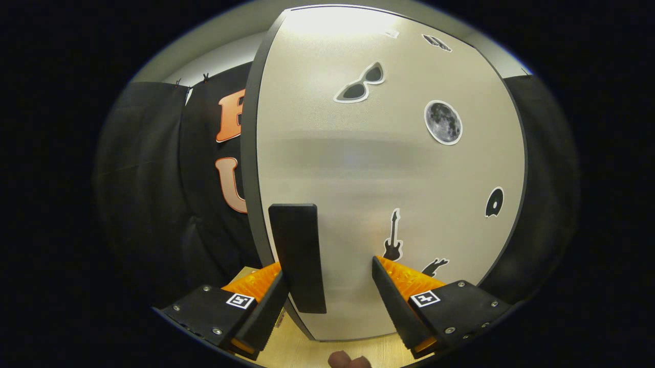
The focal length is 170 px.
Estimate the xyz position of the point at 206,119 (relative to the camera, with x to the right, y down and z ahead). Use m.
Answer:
(-0.661, -0.433, 0.619)

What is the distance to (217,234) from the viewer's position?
2.320 feet

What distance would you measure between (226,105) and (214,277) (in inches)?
42.35

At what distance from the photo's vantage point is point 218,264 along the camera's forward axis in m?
0.699

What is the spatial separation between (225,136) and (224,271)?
84.2 centimetres

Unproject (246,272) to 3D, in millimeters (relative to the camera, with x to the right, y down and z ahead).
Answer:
(-454, 494, 702)

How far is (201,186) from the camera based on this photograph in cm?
66.4

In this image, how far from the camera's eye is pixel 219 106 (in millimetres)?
611

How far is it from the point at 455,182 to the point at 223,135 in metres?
0.854

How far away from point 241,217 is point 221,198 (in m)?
0.149

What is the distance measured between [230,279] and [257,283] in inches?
38.82

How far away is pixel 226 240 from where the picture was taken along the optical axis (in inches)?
28.56

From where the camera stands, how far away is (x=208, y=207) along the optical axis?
68.4 centimetres

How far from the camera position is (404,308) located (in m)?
0.064

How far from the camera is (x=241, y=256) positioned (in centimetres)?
74.5

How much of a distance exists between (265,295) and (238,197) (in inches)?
27.64

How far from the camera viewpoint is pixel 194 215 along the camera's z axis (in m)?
0.659

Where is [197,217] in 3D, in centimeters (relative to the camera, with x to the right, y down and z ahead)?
(-71.2, 16.6, 66.6)
